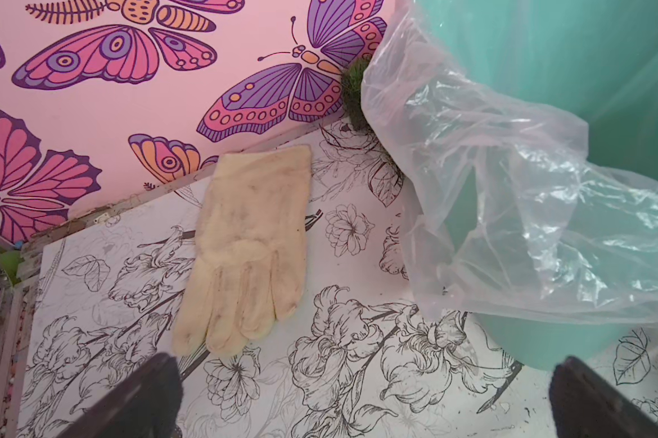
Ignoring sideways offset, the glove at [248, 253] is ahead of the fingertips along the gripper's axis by 11 inches.
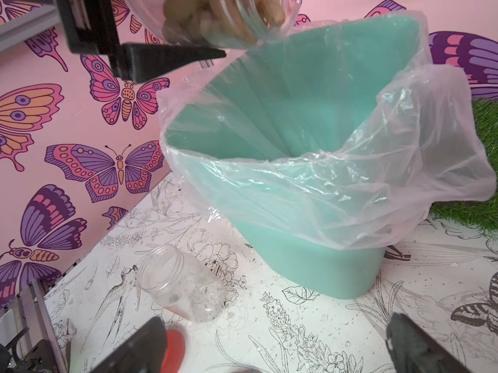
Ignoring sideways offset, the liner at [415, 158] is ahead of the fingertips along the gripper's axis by 3 inches.
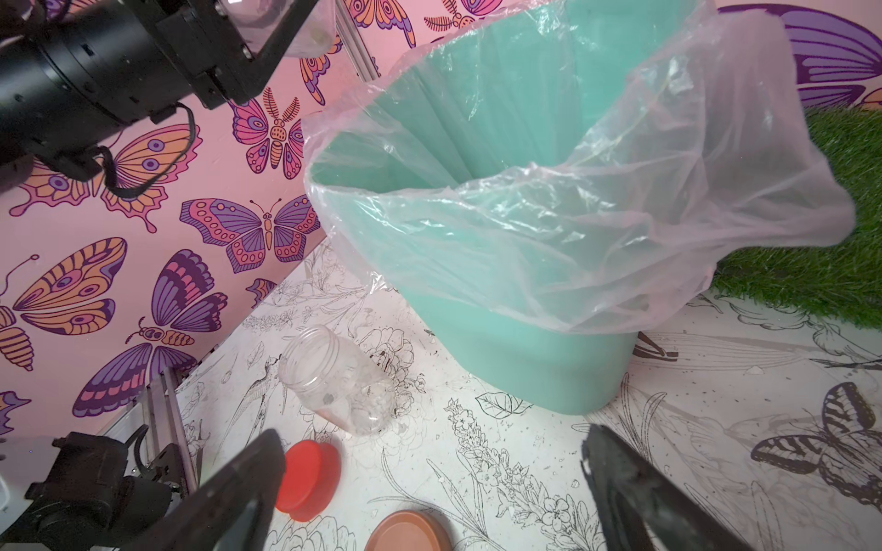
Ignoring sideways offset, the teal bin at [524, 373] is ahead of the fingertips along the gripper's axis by 5 inches.
